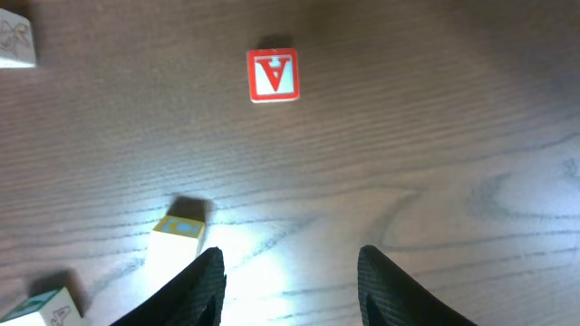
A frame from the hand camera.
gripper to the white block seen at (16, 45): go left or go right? From what I can see, left.
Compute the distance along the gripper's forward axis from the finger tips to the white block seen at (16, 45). Close to 116 millimeters.
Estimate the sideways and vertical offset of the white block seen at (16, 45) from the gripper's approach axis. The gripper should go 163 millimeters to the left and 62 millimeters up.
